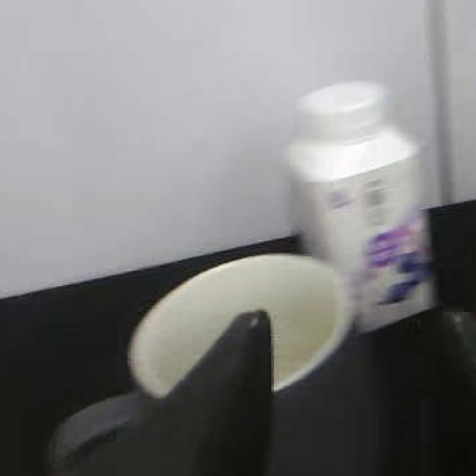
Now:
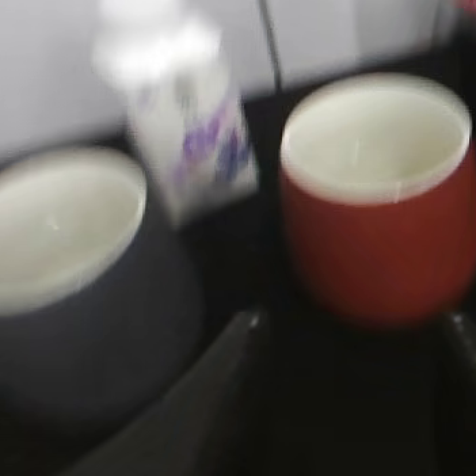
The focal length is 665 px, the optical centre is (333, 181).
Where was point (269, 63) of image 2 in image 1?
[438, 189]
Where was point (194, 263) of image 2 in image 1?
[370, 386]
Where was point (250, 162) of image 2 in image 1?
[429, 280]
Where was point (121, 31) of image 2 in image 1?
[322, 133]
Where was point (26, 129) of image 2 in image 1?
[198, 234]
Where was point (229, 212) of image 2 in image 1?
[406, 333]
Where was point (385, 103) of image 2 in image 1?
out of view
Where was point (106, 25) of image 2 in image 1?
[307, 127]
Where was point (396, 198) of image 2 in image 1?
out of view
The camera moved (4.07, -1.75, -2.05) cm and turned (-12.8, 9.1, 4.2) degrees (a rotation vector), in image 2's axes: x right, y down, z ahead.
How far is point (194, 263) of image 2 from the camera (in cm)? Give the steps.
Match in image 1: (370, 386)
Lens distortion: small
Corrected for the turn = (370, 386) rotated by (12.8, -9.1, -4.2) degrees = (273, 232)
Shift in x = 273 - 194 = 79 px
Pixels from centre = 273 - 333 = -60 px
Depth = (focal length * move right - pixels from centre * move ahead) / shift = (665 * 4.07 - (-60) * (-2.05)) / 79 = (2706.55 - 123) / 79 = 2583.55 / 79 = 32.7 cm
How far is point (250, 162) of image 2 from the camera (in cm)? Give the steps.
Match in image 1: (429, 280)
Lens distortion: small
Corrected for the turn = (429, 280) rotated by (12.8, -9.1, -4.2) degrees = (324, 127)
Shift in x = 324 - 250 = 74 px
Pixels from centre = 324 - 333 = -9 px
Depth = (focal length * move right - pixels from centre * move ahead) / shift = (665 * 4.07 - (-9) * (-2.05)) / 74 = (2706.55 - 18.45) / 74 = 2688.1 / 74 = 36.3 cm
